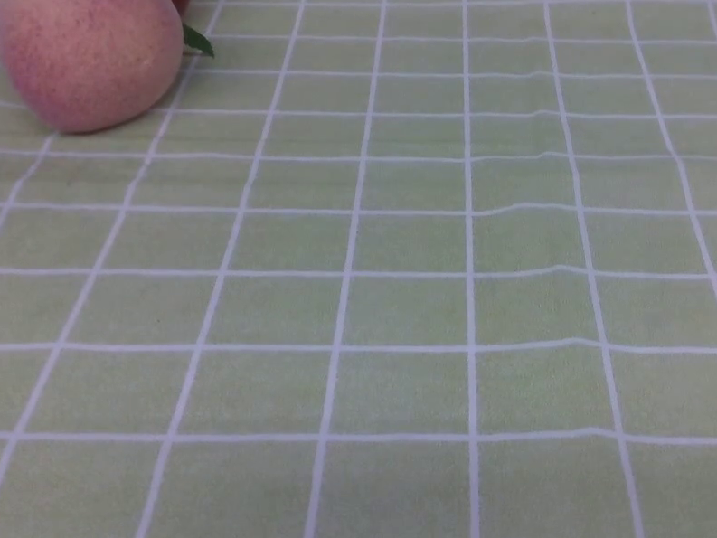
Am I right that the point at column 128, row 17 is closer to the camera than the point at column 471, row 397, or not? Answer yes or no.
no
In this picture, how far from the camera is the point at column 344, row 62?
approximately 17.5 inches
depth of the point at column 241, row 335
approximately 11.9 inches
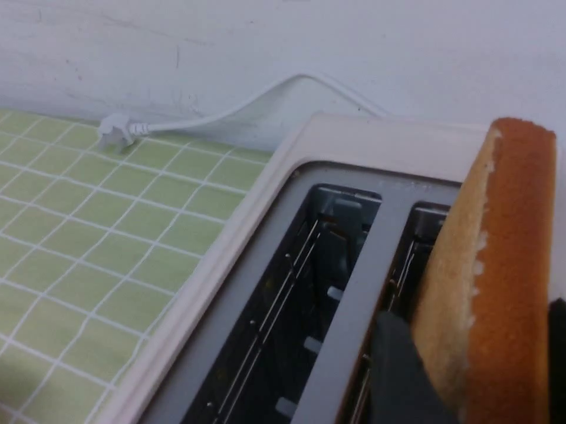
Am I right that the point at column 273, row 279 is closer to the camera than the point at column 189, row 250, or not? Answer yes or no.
yes
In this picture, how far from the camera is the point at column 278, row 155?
approximately 9.7 inches
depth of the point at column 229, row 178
approximately 19.6 inches
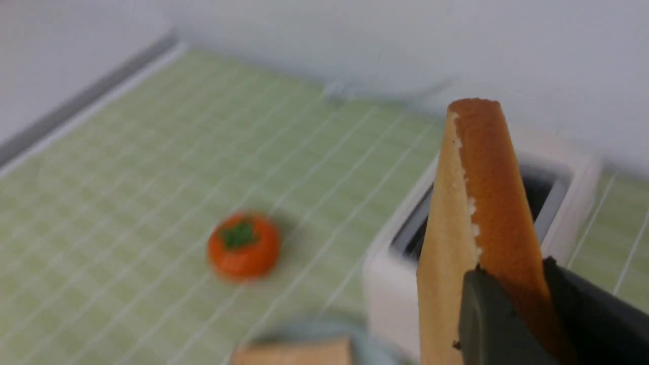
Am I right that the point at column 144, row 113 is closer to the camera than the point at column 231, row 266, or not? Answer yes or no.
no
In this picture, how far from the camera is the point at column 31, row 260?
approximately 25.2 inches
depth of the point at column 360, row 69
approximately 29.7 inches
